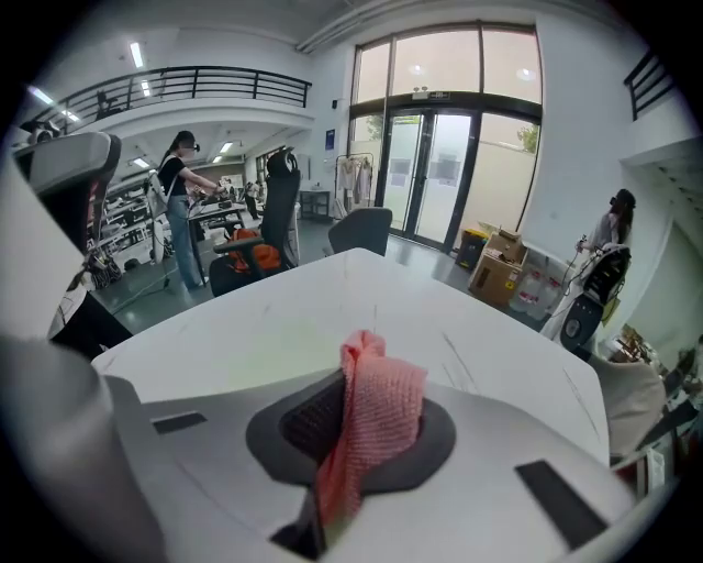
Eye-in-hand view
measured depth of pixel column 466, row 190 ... 2158 millimetres
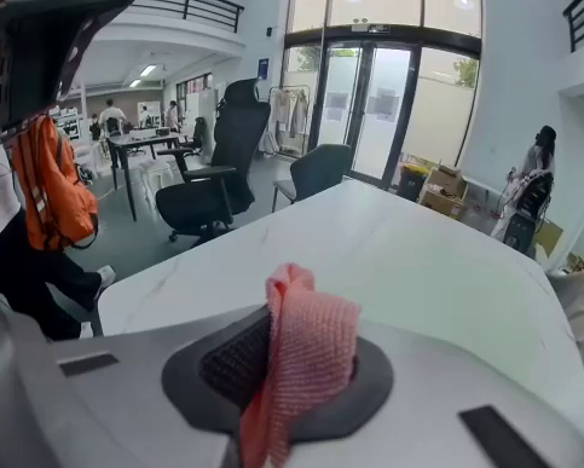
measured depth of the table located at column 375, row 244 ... 319 millimetres
